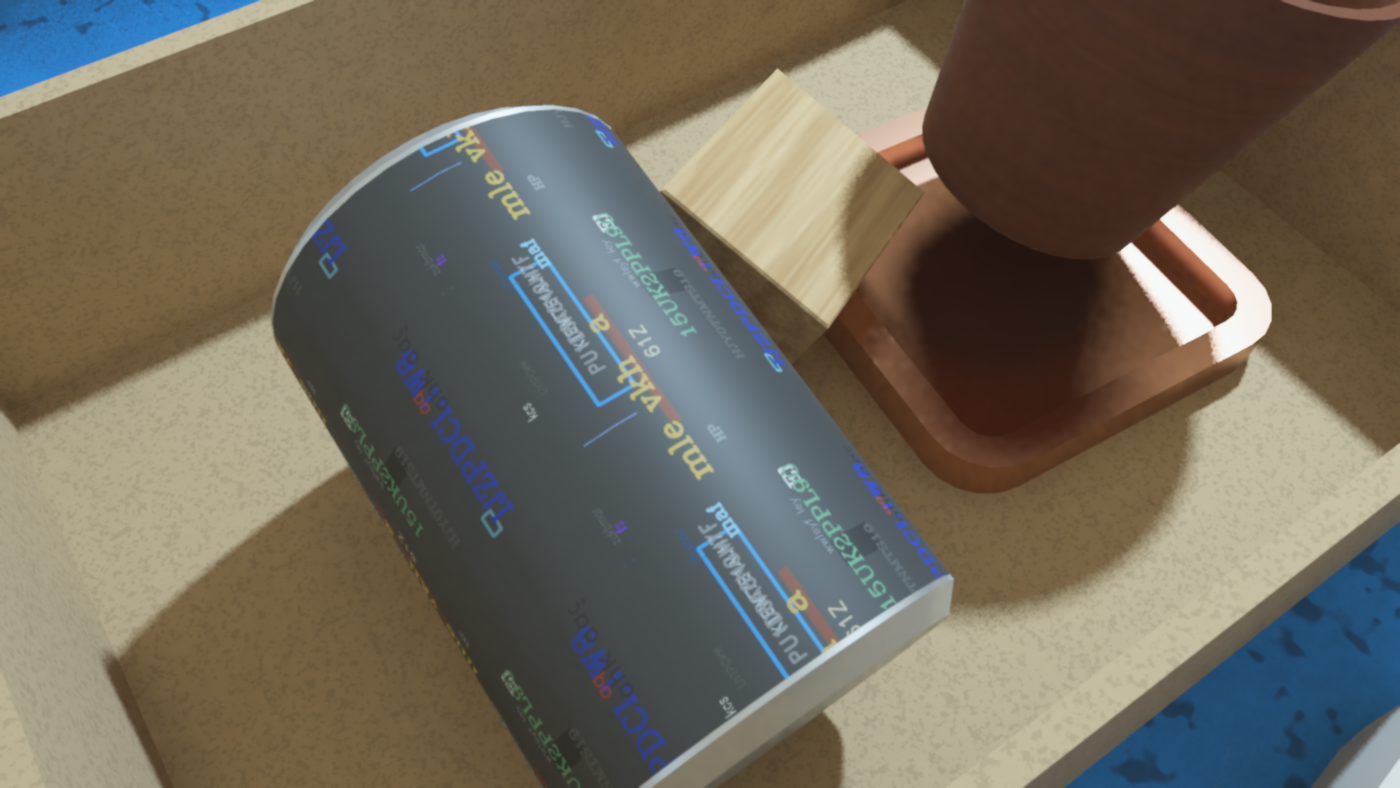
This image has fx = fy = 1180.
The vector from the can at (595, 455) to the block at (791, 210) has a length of 9.6 centimeters.
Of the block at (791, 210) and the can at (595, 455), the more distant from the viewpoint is the block.
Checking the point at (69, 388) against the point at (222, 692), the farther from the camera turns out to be the point at (69, 388).
